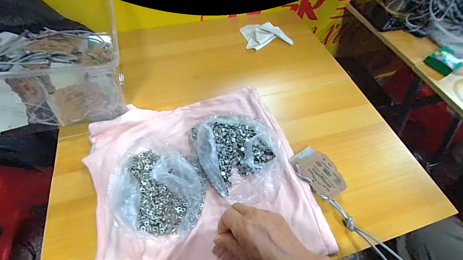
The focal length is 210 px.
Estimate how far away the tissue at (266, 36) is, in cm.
54.3
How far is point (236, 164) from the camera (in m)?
0.331
